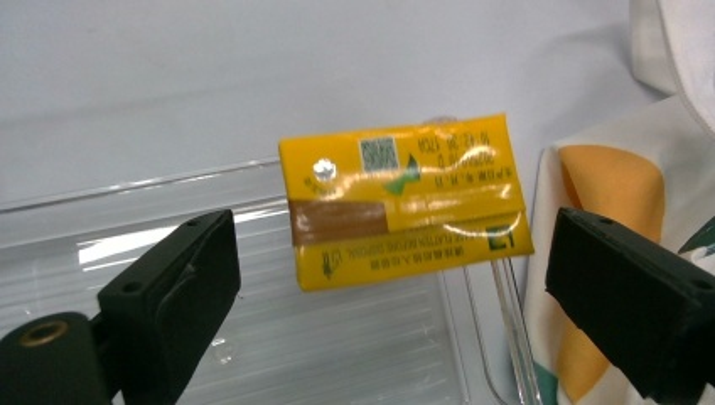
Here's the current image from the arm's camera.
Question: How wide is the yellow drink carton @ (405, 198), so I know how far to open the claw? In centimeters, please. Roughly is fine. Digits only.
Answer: 5

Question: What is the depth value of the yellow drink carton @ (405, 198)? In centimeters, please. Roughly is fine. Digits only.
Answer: 11

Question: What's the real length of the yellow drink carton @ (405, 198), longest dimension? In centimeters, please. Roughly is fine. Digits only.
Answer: 7

